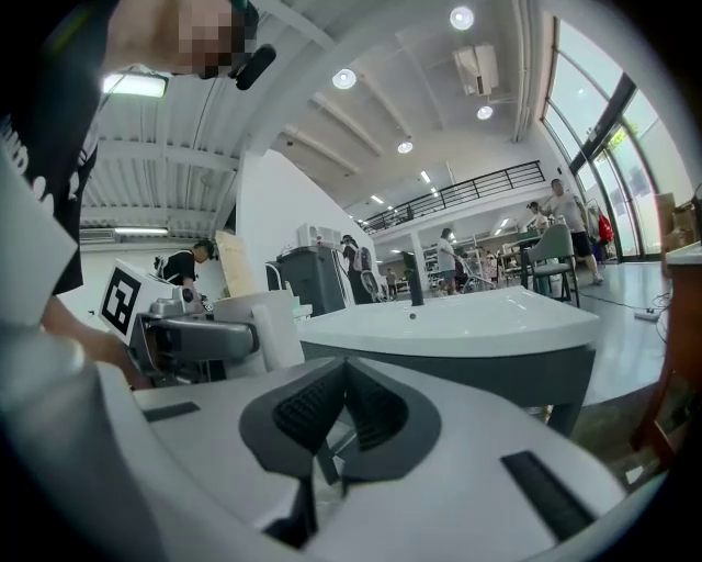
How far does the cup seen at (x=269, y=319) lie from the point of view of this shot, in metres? 0.126 m
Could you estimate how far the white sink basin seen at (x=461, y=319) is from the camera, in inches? 10.9 in
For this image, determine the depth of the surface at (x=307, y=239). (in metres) 2.945 m
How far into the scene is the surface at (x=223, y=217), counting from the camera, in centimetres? 285.1 cm
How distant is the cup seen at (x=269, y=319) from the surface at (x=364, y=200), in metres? 8.464 m
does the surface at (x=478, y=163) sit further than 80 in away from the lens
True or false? true
